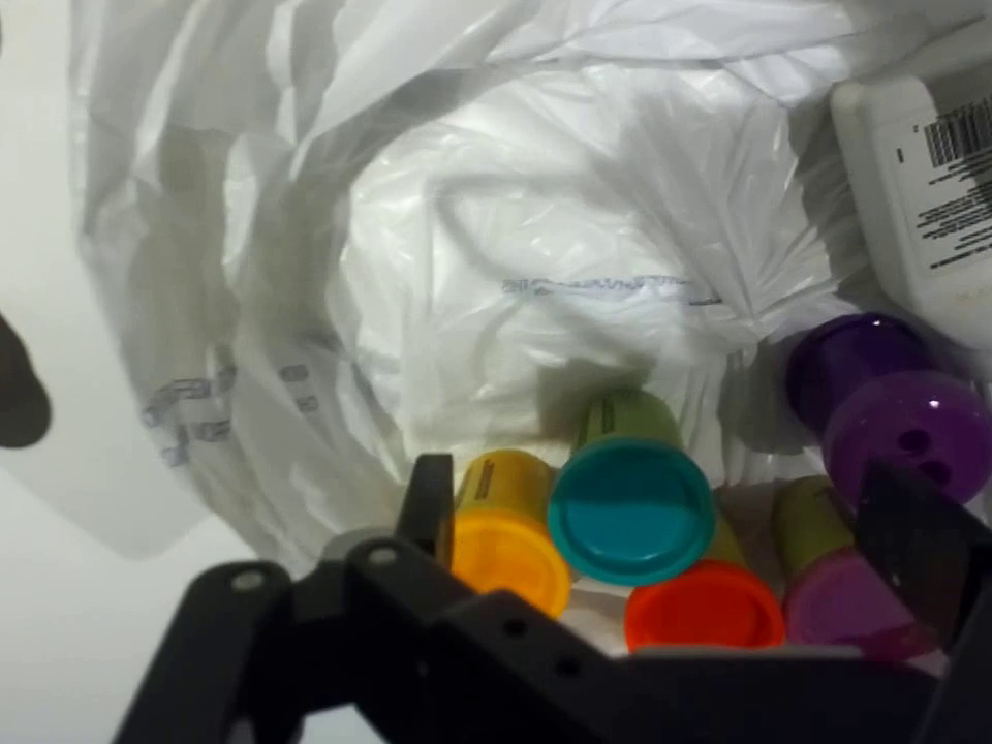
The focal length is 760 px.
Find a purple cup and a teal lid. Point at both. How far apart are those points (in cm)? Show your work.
Purple cup: pixel (887, 409), depth ≈ 21.2 cm
Teal lid: pixel (629, 502), depth ≈ 22.1 cm
Offset across the image ≈ 7.6 cm
Depth offset = 22.1 - 21.2 = 0.9 cm
Straight-line distance = √(offset across the image² + depth offset²) = √(7.6² + 0.9²) = 7.7 cm
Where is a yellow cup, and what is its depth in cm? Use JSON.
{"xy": [505, 554], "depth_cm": 22.8}
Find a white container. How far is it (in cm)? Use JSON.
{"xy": [988, 251], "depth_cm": 20.5}
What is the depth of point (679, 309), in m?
0.247
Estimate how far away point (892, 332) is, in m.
0.243
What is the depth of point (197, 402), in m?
0.201
